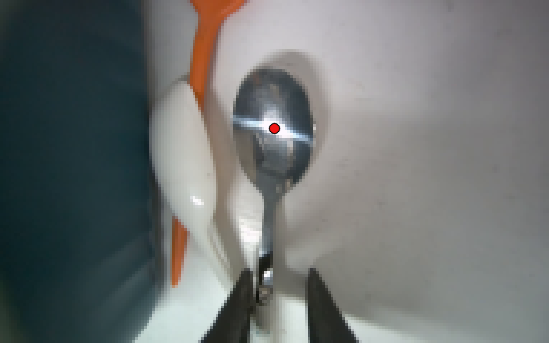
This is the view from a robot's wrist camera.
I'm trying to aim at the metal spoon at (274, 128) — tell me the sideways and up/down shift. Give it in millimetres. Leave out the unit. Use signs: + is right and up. [-1, 69]
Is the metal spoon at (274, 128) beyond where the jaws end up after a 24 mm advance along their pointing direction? No.
